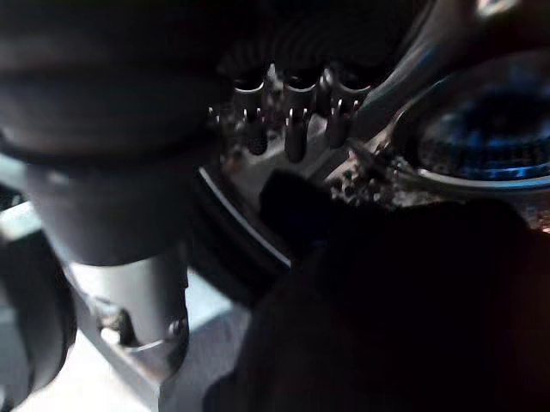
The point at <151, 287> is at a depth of 7.8 cm.
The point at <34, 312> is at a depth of 13.1 cm.
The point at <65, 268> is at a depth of 7.3 cm.
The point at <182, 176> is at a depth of 6.3 cm.
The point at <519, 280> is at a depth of 13.2 cm.
